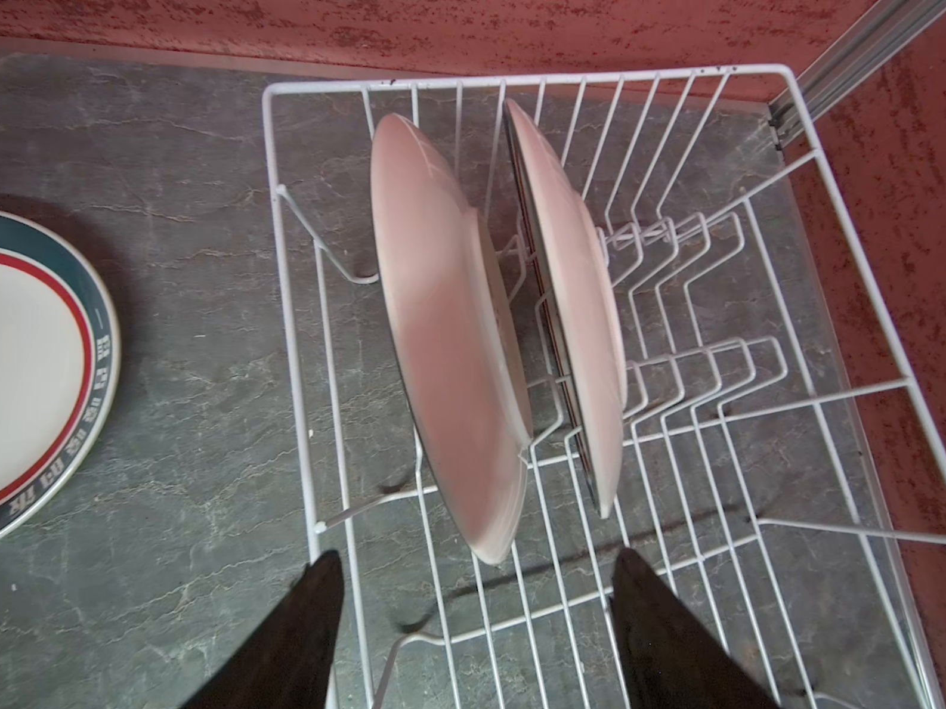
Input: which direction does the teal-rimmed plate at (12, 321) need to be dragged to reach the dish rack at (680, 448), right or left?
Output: right
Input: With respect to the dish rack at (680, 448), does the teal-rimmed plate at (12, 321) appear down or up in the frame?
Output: up
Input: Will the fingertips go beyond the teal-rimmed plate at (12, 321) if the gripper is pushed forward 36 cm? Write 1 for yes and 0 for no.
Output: 1
